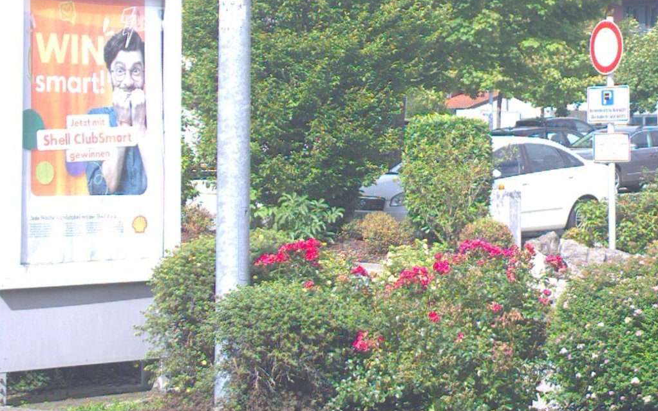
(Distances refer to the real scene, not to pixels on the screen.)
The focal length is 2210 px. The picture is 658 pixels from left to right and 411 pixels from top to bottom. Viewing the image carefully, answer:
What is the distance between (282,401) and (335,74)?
14767 millimetres

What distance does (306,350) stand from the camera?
11547 mm

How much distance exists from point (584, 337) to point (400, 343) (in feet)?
4.74

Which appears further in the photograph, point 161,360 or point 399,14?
point 399,14

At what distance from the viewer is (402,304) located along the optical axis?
11.7 m

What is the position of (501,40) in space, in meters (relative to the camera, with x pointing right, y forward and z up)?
(2.32, 29.60, 2.21)

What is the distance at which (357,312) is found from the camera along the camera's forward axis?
11.8m

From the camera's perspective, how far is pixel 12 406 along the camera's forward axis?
13181 millimetres

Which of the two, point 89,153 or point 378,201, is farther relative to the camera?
point 378,201

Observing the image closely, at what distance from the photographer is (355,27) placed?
86.6ft

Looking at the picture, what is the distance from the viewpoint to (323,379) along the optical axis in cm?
1177

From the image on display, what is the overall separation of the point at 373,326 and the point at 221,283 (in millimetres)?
1282

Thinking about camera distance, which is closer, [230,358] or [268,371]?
[268,371]

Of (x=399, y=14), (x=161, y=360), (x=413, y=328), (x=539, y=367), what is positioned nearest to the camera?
(x=539, y=367)

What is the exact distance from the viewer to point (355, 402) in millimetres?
11744

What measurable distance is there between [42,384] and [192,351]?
158 centimetres

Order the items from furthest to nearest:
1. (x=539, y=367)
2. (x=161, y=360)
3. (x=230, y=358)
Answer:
1. (x=161, y=360)
2. (x=230, y=358)
3. (x=539, y=367)

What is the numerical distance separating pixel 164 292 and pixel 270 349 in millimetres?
2437

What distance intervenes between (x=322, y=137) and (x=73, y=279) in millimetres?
13754

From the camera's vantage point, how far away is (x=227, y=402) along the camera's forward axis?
12.3 m

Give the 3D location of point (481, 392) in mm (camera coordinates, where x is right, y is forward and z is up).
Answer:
(740, 10735, -905)

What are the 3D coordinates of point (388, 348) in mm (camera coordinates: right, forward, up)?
(312, 11593, -749)

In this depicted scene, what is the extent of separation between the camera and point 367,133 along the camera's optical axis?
1047 inches
